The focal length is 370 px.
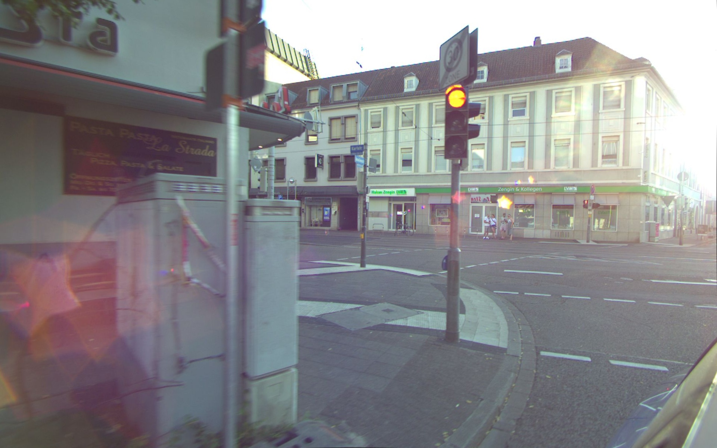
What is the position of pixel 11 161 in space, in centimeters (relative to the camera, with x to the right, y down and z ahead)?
(-415, -68, 449)

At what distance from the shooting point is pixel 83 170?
4922 mm

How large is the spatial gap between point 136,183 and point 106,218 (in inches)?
141

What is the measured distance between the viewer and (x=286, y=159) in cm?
3656

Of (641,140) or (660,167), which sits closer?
(641,140)

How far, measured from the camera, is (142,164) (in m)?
5.28

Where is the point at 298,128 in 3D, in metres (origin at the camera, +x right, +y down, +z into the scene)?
(-0.72, -1.15, 4.86)

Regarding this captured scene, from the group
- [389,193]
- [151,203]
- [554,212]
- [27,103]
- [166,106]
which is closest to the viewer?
[166,106]

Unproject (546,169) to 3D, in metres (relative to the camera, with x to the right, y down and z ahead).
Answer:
(14.03, -3.54, 26.94)

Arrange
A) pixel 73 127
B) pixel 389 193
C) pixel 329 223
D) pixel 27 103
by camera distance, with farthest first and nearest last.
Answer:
pixel 329 223 → pixel 389 193 → pixel 73 127 → pixel 27 103

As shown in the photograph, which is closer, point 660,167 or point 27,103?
point 27,103

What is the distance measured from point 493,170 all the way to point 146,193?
27.0 meters

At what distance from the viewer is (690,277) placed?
9.31 meters

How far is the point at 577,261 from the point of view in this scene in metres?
12.4

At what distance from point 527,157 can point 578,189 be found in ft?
13.2

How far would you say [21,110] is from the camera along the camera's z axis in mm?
4519

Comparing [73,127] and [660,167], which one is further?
[660,167]

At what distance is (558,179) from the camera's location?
87.3 feet

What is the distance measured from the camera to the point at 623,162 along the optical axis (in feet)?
81.9

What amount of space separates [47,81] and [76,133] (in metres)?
1.96

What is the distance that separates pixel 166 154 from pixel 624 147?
94.7ft

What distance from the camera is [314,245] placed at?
56.5 feet

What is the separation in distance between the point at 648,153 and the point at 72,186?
3022 centimetres
